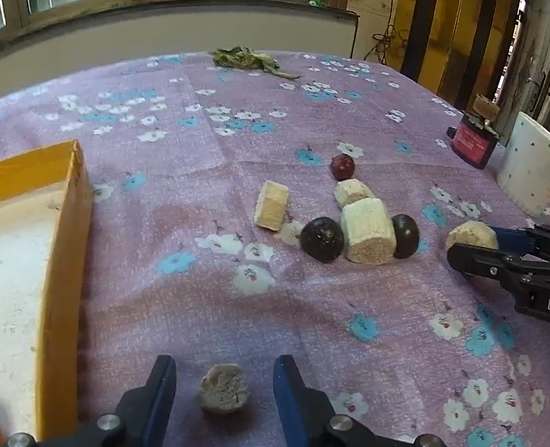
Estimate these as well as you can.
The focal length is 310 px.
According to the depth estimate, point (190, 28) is 977 millimeters from the camera.
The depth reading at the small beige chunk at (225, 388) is 107 millimeters.
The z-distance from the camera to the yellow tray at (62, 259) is 118 millimeters.
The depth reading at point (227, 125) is 292 millimeters.
